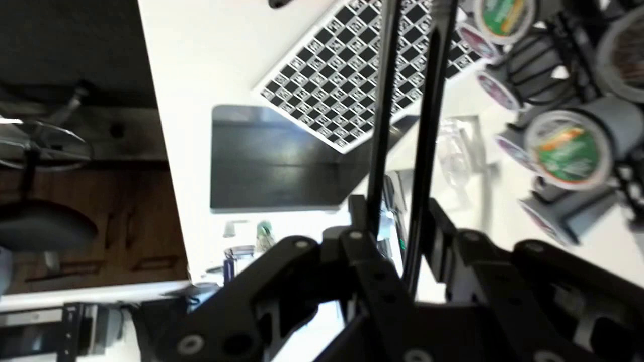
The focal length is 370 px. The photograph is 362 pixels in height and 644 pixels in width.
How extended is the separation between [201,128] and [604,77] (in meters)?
0.597

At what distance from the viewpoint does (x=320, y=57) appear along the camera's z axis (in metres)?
0.511

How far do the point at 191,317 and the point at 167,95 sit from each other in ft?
1.814

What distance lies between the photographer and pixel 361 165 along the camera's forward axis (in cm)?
93.9

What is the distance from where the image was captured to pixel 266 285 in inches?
3.93

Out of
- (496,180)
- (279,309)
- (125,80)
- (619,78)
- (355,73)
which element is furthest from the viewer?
(125,80)

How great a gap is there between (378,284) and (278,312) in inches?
1.32

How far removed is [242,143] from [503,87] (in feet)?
1.785

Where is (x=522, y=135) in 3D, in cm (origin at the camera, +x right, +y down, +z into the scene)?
(14.8, -3.5, 27.6)

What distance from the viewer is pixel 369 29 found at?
1.531 feet

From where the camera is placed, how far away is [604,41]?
0.207m

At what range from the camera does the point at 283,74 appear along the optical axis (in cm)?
54.5

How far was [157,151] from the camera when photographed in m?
2.307

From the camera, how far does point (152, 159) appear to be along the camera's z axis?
7.858ft

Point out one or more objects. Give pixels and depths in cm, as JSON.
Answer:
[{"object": "stool", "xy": [46, 226], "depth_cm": 127.3}]

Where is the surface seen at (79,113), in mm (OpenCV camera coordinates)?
(-1231, -345, 1858)

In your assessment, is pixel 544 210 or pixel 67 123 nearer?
pixel 544 210

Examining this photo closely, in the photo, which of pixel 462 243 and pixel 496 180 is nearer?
pixel 462 243
